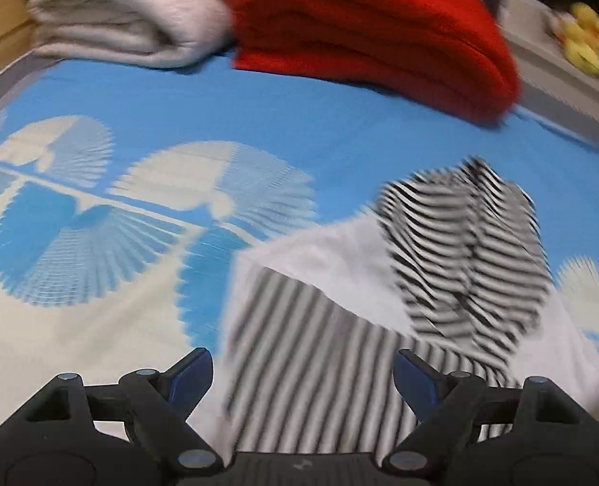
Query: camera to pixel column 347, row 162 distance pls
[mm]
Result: ~488 mm
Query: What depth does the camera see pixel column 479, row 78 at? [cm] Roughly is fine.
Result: ~55 cm
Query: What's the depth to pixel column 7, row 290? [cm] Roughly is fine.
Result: ~30 cm
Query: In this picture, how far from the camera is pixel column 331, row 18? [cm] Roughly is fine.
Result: ~52 cm
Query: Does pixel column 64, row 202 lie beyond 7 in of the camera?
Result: yes
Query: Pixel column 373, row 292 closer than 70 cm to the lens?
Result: yes
